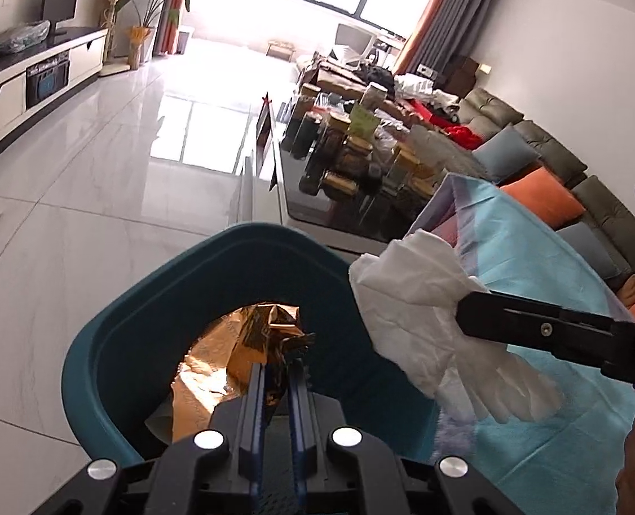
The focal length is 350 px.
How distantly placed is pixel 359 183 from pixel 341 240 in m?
0.300

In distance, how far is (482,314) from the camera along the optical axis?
5.37 inches

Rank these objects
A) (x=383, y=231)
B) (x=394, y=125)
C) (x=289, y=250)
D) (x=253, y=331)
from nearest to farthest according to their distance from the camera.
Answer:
(x=253, y=331) → (x=289, y=250) → (x=383, y=231) → (x=394, y=125)

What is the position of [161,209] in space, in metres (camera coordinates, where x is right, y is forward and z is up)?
(-0.596, 1.239, 0.193)

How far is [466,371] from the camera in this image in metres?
0.138

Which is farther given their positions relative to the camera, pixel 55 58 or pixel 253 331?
pixel 55 58

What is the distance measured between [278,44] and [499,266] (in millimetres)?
4646

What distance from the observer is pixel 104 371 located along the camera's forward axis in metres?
0.142

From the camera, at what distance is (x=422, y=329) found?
0.147 m

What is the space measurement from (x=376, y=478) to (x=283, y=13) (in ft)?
16.327

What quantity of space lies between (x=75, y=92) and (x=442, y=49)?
11.295 feet

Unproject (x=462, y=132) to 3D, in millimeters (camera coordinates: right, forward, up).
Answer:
(1112, 2345, 946)

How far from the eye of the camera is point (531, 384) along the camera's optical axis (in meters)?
0.132

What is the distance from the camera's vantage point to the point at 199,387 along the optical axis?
115mm

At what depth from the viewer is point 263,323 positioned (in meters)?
0.128

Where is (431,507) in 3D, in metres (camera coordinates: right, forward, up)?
(0.028, 0.062, -0.056)

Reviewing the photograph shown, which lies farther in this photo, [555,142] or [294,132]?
[555,142]

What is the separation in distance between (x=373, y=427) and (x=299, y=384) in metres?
0.182

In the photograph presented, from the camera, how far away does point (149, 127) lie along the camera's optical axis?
65.93 inches

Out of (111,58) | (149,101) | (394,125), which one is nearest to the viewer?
(394,125)

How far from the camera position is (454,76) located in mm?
3071

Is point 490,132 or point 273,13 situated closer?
point 490,132

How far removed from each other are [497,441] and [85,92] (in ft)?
8.505
